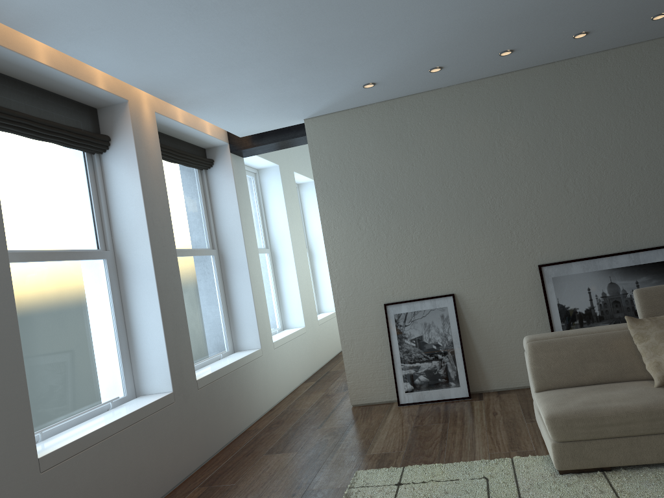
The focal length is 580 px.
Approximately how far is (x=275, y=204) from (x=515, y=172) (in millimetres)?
3734

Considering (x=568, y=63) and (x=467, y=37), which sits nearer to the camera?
(x=467, y=37)

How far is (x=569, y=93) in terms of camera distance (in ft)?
17.6

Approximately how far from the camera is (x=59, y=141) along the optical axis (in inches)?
161

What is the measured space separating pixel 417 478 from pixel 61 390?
2386 mm

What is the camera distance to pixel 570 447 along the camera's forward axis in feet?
10.9

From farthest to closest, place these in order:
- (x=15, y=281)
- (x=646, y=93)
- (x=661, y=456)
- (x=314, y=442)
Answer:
(x=646, y=93) → (x=314, y=442) → (x=15, y=281) → (x=661, y=456)

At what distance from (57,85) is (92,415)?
232cm

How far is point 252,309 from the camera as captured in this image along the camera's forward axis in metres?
6.41

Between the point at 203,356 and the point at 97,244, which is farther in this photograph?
the point at 203,356

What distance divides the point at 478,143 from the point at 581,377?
259 centimetres

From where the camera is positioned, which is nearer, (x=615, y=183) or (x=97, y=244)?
(x=97, y=244)

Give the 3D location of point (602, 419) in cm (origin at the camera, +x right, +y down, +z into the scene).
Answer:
(154, 97, 327)

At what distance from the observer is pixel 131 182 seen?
456 centimetres

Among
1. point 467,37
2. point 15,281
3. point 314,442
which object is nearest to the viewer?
point 15,281

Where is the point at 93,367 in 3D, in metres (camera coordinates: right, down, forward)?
(-1.71, 0.86, 4.13)

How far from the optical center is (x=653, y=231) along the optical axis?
522cm

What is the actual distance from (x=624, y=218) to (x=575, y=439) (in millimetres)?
2716

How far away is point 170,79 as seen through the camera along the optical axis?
425cm

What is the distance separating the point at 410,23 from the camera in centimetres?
396

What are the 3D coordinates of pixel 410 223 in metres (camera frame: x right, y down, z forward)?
(0.78, -0.25, 5.72)

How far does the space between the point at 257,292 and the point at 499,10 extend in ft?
12.8

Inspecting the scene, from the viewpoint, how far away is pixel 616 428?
3.25m
